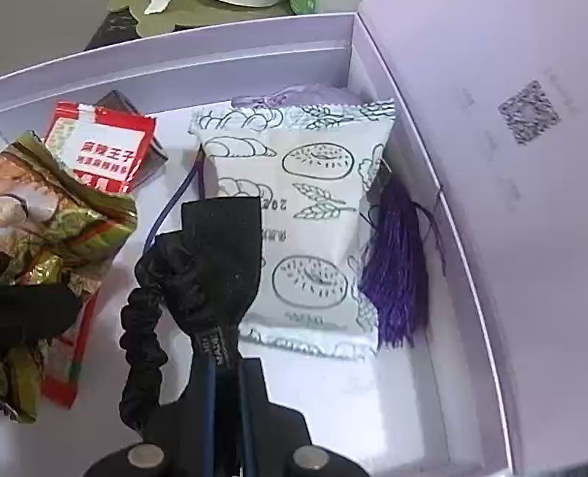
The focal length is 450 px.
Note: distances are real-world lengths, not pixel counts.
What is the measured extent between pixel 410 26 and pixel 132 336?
0.576 ft

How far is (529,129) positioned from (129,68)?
0.196 meters

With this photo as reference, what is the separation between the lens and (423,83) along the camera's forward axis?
17.9cm

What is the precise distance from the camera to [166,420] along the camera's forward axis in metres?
0.087

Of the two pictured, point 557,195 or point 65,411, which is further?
point 65,411

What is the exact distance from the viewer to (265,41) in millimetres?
220

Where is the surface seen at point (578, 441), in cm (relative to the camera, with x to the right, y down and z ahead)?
(9.4, 6.3, 11.0)

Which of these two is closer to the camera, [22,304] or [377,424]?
[22,304]

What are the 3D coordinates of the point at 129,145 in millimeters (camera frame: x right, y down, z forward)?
(-74, -42, 188)

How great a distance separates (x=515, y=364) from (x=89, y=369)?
184 mm

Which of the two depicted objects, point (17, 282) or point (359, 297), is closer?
point (17, 282)

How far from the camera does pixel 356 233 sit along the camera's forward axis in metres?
0.179

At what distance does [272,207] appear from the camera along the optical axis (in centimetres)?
17.6

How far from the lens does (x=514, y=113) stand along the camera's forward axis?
143 mm

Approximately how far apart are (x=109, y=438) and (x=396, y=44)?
0.747ft

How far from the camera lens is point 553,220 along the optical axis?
0.130 m

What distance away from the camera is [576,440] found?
0.110 m

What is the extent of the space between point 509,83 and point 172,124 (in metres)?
0.181

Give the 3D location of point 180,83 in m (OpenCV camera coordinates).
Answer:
(-0.062, -0.087, 0.232)

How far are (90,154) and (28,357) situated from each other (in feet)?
0.323

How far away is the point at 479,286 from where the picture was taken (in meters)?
0.151
